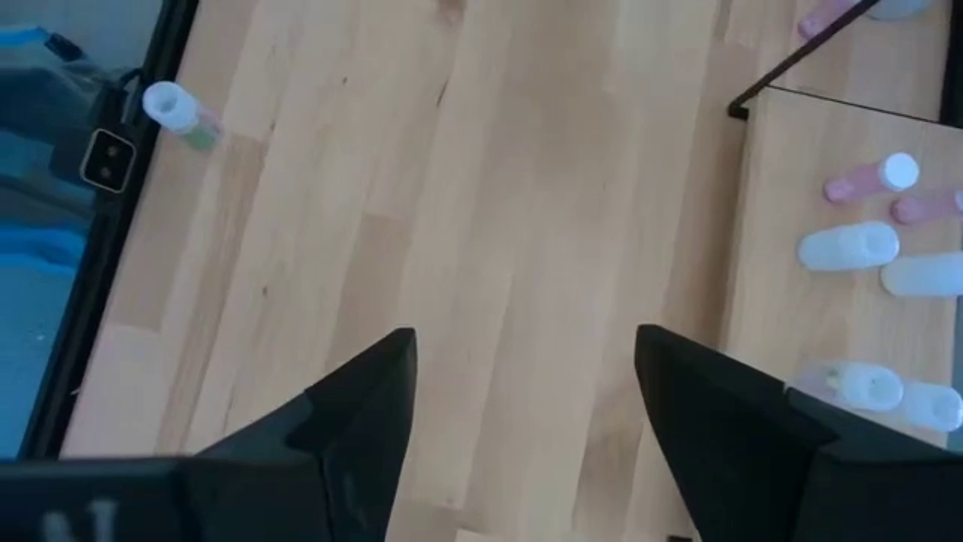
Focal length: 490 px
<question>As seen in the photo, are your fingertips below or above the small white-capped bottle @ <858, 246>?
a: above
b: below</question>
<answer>b</answer>
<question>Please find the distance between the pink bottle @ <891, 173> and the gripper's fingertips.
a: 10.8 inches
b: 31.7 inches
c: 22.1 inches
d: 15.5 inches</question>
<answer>d</answer>
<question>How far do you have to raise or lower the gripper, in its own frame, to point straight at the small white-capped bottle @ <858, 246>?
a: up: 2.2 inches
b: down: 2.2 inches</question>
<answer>b</answer>
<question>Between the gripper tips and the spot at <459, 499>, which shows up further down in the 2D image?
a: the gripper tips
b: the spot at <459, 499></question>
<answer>b</answer>
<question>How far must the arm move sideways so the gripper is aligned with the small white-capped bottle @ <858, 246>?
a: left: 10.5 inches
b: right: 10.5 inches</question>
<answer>b</answer>
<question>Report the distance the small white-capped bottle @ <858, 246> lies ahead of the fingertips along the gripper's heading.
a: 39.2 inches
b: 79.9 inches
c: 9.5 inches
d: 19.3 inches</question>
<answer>c</answer>
